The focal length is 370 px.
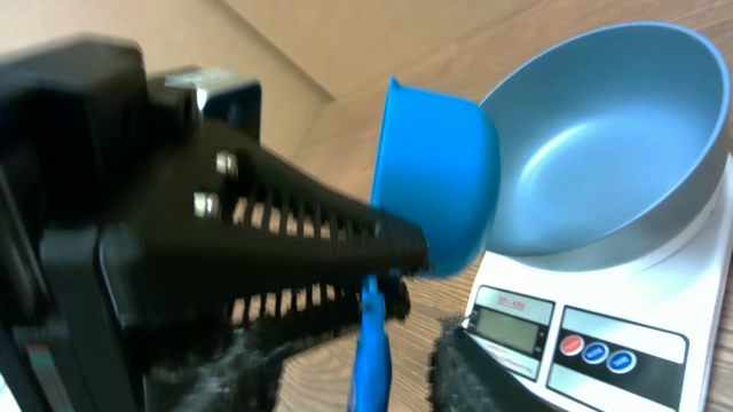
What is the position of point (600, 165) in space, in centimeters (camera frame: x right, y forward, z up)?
(17.0, 26.5, 2.8)

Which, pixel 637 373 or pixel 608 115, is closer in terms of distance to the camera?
pixel 637 373

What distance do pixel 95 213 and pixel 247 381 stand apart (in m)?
0.042

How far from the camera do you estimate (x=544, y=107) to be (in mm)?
292

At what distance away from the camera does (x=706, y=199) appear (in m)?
0.188

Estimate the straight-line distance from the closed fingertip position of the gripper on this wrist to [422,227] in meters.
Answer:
0.046

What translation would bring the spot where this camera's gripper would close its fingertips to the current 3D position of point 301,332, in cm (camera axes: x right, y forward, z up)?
(-1.7, 0.6, 0.0)

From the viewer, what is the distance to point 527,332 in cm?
26.4

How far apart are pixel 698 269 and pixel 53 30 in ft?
3.155

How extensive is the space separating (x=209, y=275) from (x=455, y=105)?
103 mm

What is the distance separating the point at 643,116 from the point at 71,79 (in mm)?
307

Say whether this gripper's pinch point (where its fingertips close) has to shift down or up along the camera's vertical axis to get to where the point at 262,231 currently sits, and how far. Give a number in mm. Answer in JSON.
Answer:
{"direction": "up", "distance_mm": 29}

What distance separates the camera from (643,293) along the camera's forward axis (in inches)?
8.65

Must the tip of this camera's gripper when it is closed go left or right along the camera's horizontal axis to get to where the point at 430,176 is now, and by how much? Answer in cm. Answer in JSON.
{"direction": "right", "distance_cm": 2.2}

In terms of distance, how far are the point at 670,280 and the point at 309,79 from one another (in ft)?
2.956

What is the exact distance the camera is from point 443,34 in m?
0.633

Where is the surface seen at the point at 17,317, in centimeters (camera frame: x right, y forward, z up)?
(-6.6, 7.0, -2.2)

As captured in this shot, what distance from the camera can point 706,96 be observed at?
198mm

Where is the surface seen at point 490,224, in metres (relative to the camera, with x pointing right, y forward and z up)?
(0.046, 0.133, -0.007)

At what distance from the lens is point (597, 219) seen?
0.249 metres

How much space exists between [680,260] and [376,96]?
63.3 cm

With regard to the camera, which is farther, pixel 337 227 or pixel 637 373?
pixel 637 373

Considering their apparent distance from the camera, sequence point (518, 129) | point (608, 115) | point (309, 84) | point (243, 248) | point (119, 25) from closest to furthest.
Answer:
point (243, 248) < point (608, 115) < point (518, 129) < point (119, 25) < point (309, 84)

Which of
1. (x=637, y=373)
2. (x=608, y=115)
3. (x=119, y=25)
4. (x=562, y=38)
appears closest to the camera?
(x=637, y=373)

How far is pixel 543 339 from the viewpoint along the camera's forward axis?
0.832ft

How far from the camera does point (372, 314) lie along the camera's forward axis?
9.2cm

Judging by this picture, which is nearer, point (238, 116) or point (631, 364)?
point (238, 116)
